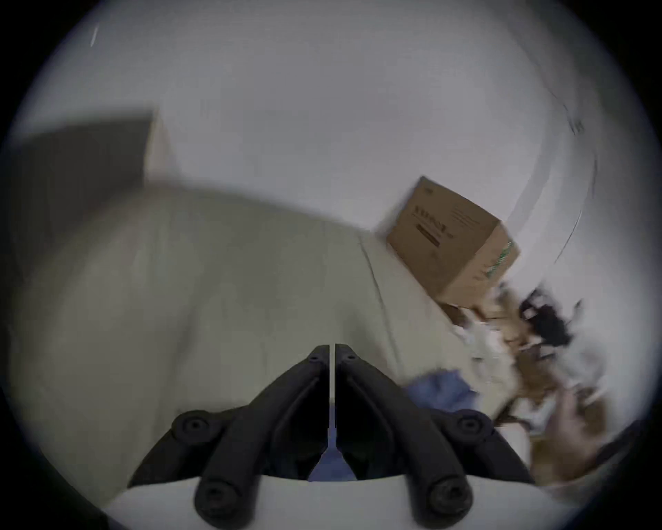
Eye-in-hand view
Input: What's the camera depth reading for pixel (391, 238)?
Output: ~124.2 centimetres
Input: Would you say pixel (484, 202) lies more than 240 centimetres from where the camera is?
Output: No
Input: Estimate how far from the lens pixel (277, 335) is.
Output: ~35.1 centimetres
Input: Could you estimate how far pixel (465, 280) is from the camera?
Output: ~82.3 centimetres
